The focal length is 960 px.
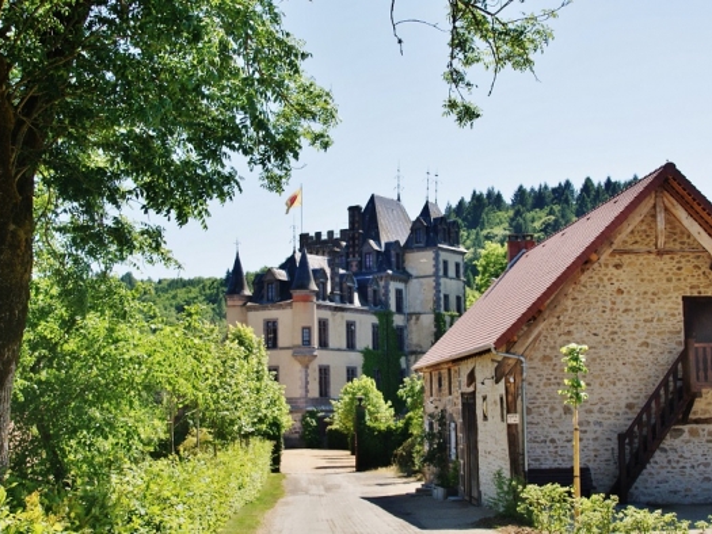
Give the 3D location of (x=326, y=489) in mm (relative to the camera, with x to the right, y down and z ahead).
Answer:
(-919, 6876, 29706)

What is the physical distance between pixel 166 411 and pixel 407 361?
49147 millimetres

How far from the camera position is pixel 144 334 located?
16.5 meters

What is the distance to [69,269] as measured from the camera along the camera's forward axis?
518 inches

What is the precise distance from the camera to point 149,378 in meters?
15.6

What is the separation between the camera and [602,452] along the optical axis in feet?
63.1

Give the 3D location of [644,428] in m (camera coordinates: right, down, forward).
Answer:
(5.83, 3.27, 19.35)

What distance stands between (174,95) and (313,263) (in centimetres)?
5427

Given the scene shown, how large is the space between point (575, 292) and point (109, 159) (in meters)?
10.6

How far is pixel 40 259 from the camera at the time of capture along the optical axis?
1534cm

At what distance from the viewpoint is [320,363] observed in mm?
63358

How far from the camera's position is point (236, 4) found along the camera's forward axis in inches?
393

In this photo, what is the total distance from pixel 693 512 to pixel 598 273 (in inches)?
198

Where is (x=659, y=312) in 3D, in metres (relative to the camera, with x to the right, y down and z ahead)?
(6.28, 0.94, 19.82)

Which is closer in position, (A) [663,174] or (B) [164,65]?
(B) [164,65]

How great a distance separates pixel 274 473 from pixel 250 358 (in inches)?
247

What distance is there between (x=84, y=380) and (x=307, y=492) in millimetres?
14771

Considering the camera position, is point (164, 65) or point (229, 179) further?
point (229, 179)

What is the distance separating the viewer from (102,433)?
14.8 m

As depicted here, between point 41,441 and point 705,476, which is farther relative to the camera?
point 705,476

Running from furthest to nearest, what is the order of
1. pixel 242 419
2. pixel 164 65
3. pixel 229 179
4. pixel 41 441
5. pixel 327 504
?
pixel 242 419 > pixel 327 504 > pixel 41 441 > pixel 229 179 > pixel 164 65

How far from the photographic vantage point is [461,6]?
37.2ft

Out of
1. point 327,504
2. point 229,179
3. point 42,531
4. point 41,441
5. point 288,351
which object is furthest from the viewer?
point 288,351
